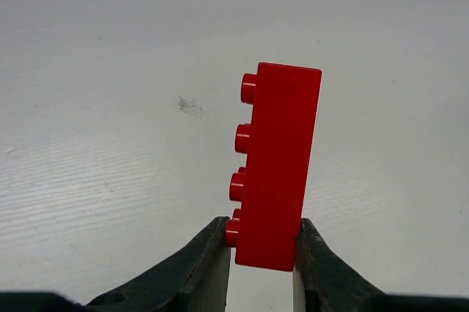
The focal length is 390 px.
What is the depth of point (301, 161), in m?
0.12
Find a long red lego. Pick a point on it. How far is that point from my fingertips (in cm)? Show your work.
Where the fingertips would meet: at (258, 227), depth ≈ 14.9 cm
Long red lego: at (281, 93), depth ≈ 11.3 cm
Forward = object depth - fingertip depth = 11.3 - 14.9 = -3.6 cm
Right of the fingertips ≈ 0.8 cm
Down from the fingertips ≈ -4.3 cm
Straight-line distance = √(forward² + right² + down²) = √((-3.6)² + 0.8² + (-4.3)²) = 5.7 cm
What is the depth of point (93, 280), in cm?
27.4
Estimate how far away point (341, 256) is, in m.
0.33
